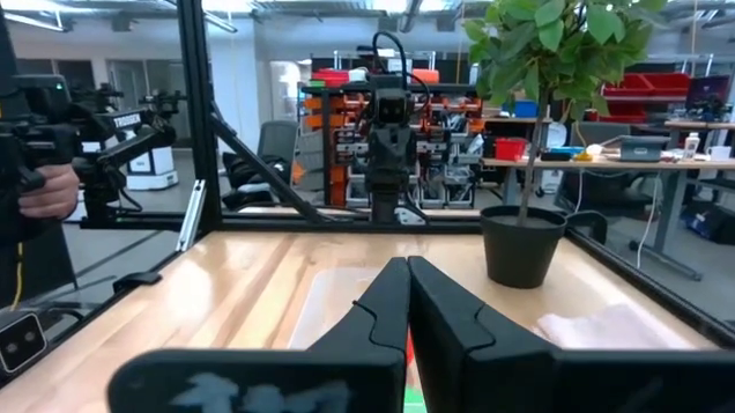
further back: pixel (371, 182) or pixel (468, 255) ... pixel (371, 182)
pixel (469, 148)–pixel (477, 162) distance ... 0.1 m
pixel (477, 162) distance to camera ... 2.2 m
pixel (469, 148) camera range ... 2.3 m
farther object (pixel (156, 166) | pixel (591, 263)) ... pixel (156, 166)
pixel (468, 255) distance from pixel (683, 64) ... 5.2 m
